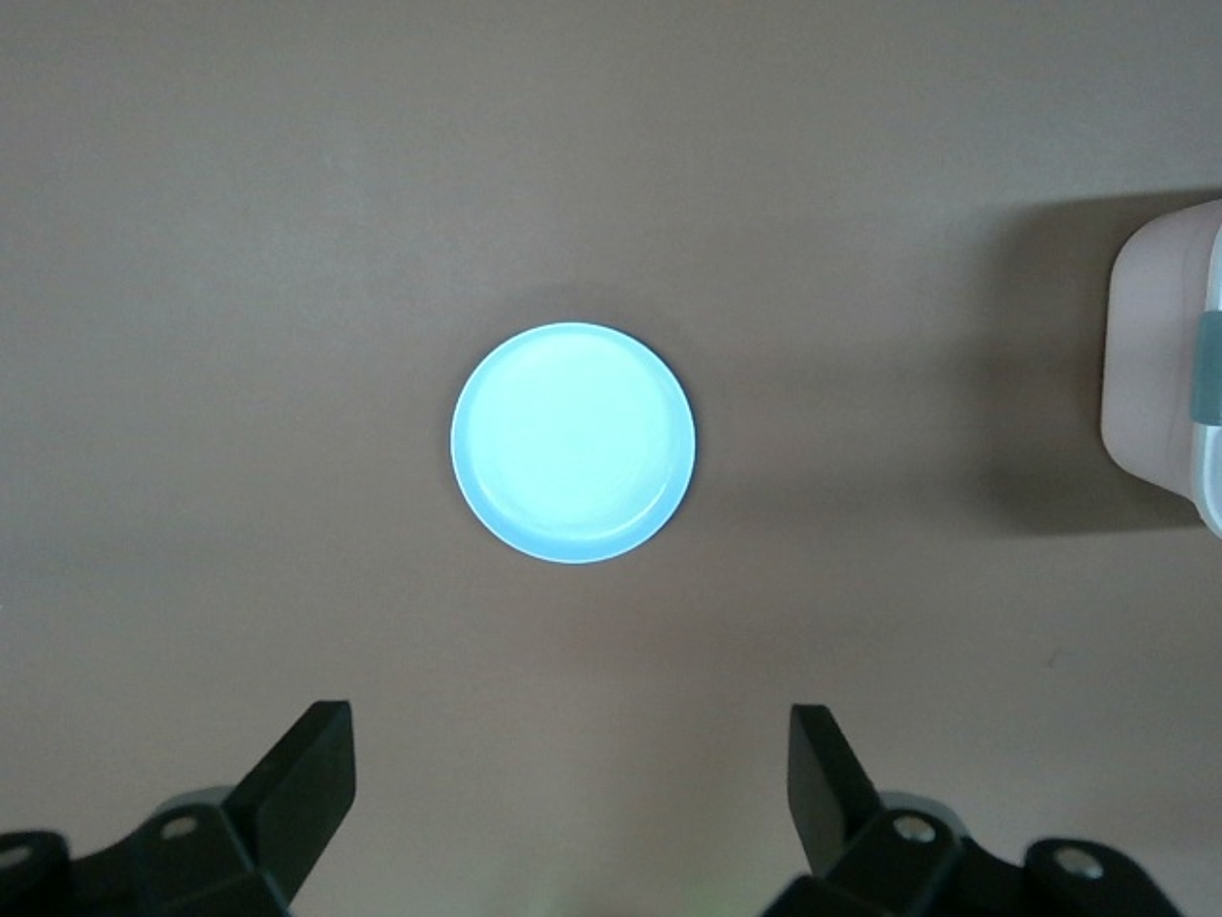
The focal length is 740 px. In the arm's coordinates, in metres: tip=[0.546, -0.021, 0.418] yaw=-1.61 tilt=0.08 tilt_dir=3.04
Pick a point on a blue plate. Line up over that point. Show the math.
Blue plate: at (575, 446)
Where the gripper would land: (606, 454)
Error right in the image ≈ -0.024 m
Error up in the image ≈ 0.007 m
Image right, in the arm's axes = (cos(yaw), sin(yaw)) = (cos(-1.61), sin(-1.61)) = (-0.039, -0.999)
Image up, in the arm's axes = (-sin(yaw), cos(yaw)) = (0.999, -0.039)
Move = error right · image right + error up · image up = -0.024 · (-0.039, -0.999) + 0.007 · (0.999, -0.039) = (0.008, 0.024) m
Target = tip + move = (0.546, -0.021) + (0.008, 0.024) = (0.554, 0.003) m
Length of the move = √(0.008² + 0.024²) = 0.025 m
Lined up before moving (within 0.02 m)? 0.025 ≥ 0.02, so no
